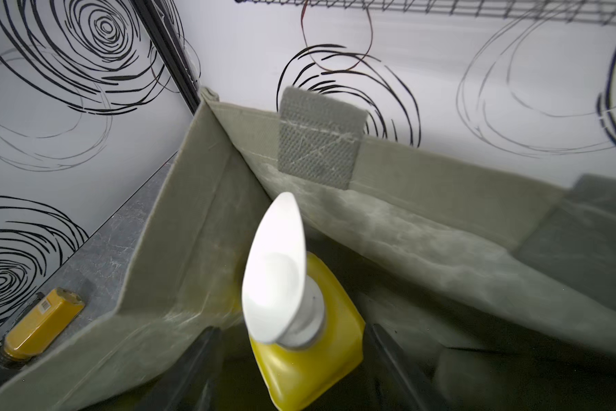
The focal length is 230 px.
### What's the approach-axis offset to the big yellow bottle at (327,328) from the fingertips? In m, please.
0.026 m

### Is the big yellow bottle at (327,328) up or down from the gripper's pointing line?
Down

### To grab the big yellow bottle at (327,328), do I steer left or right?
Right

